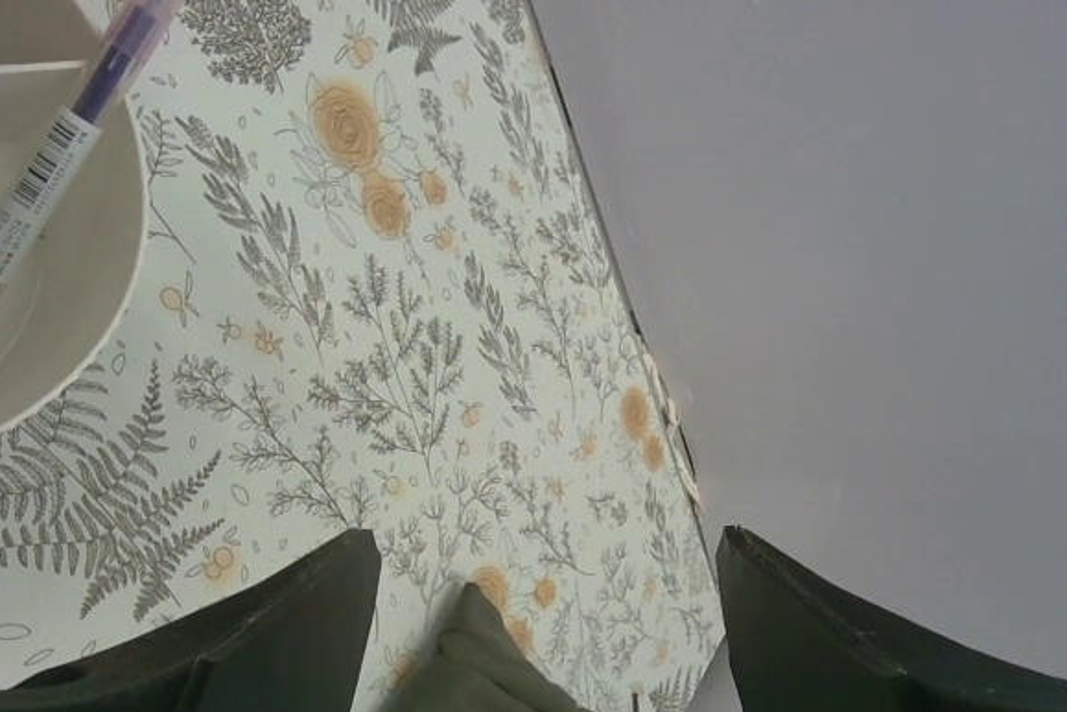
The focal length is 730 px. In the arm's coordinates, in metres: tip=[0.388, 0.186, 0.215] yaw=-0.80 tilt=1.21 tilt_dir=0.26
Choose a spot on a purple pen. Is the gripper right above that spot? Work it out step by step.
Purple pen: at (30, 189)
Spot straight below the gripper: (133, 526)
Error right in the picture ≈ -0.062 m
Error up in the picture ≈ 0.087 m
Picture right, in the arm's axes = (cos(yaw), sin(yaw)) = (cos(-0.80), sin(-0.80)) = (0.697, -0.717)
Picture up, in the arm's axes = (-sin(yaw), cos(yaw)) = (0.717, 0.697)
Move = error right · picture right + error up · picture up = -0.062 · (0.697, -0.717) + 0.087 · (0.717, 0.697) = (0.019, 0.105) m
Target = tip + move = (0.388, 0.186) + (0.019, 0.105) = (0.407, 0.291) m
Distance to move = √(0.019² + 0.105²) = 0.107 m
Lined up (within 0.02 m)? 0.107 ≥ 0.02, so no
